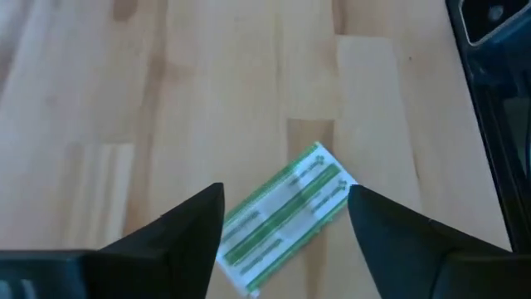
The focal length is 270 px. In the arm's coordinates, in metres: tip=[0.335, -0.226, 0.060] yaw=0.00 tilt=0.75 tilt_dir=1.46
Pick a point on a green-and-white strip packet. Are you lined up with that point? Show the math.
Green-and-white strip packet: pixel (286, 218)
Spot straight below the gripper: (276, 218)
Error right in the image ≈ 0.006 m
Error up in the image ≈ 0.001 m
Image right, in the arm's axes = (cos(yaw), sin(yaw)) = (cos(0.00), sin(0.00)) = (1.000, 0.000)
Image up, in the arm's axes = (-sin(yaw), cos(yaw)) = (0.000, 1.000)
Move = error right * image right + error up * image up = 0.006 * (1.000, 0.000) + 0.001 * (0.000, 1.000) = (0.006, 0.001) m
Target = tip + move = (0.335, -0.226) + (0.006, 0.001) = (0.341, -0.225) m
Distance to move = sqrt(0.006^2 + 0.001^2) = 0.006 m
Lined up (within 0.02 m)? 0.006 < 0.02, so yes
